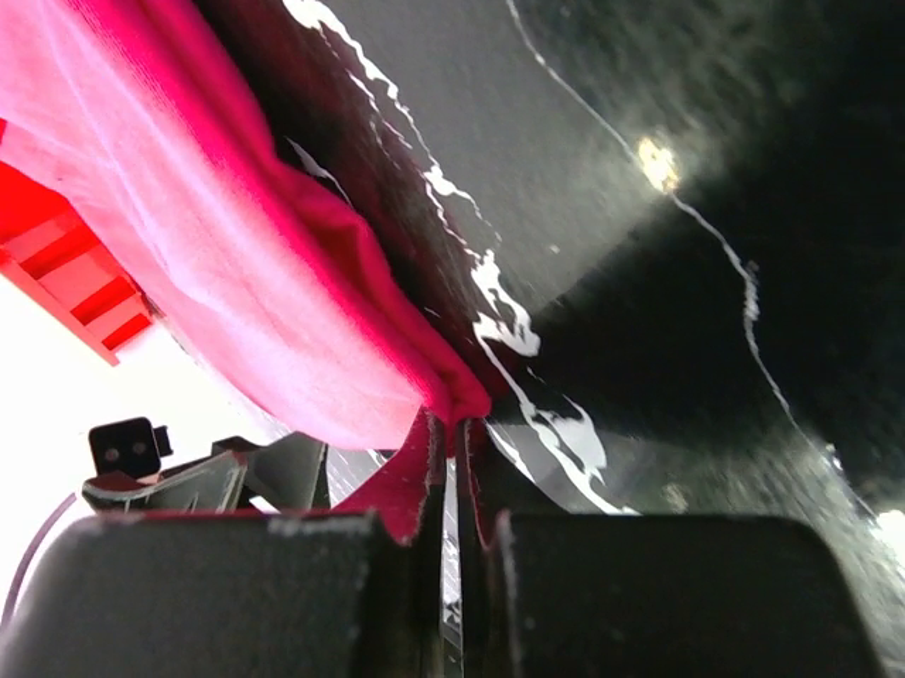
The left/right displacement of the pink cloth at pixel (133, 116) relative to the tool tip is 0.07 metres to the left.
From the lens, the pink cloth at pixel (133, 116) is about 0.12 metres away.
